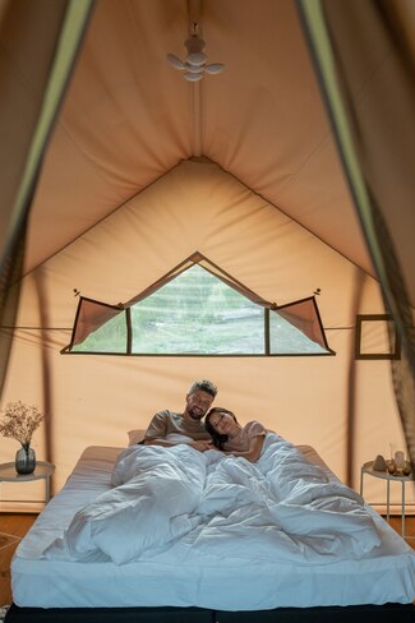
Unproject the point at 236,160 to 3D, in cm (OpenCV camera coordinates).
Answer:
(17, -88, 400)

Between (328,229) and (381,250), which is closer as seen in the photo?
(381,250)

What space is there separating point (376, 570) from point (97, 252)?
2.81 metres

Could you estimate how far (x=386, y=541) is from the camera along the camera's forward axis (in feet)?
8.72

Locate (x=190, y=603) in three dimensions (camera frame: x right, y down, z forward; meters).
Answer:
(-0.06, 1.09, 2.48)

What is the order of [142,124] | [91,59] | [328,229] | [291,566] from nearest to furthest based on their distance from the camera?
[91,59] < [291,566] < [142,124] < [328,229]

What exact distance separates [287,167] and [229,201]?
1.26m

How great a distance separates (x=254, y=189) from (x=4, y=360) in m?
3.69

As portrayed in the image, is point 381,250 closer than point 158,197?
Yes

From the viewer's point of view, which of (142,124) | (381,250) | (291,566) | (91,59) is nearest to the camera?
(381,250)

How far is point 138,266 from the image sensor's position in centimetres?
460

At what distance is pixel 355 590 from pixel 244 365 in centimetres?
225

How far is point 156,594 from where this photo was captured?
2.48 m

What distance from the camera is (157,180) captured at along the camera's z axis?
4566mm

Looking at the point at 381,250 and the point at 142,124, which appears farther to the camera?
the point at 142,124

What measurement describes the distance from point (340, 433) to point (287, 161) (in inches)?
84.2

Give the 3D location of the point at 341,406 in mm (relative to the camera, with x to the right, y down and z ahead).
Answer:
(917, 651, 4619)

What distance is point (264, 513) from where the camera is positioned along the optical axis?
9.00ft

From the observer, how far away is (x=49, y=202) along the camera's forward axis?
3.21 metres

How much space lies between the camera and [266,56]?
220 cm

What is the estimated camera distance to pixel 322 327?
456 centimetres

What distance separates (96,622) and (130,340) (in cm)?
236

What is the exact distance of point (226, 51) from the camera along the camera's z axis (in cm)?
236
